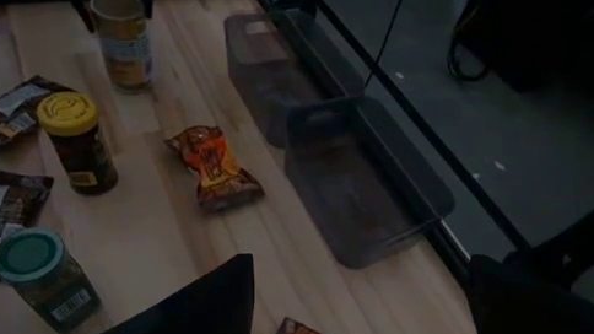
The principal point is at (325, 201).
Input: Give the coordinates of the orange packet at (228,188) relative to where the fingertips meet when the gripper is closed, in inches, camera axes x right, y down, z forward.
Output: (-5.0, -1.4, 14.1)
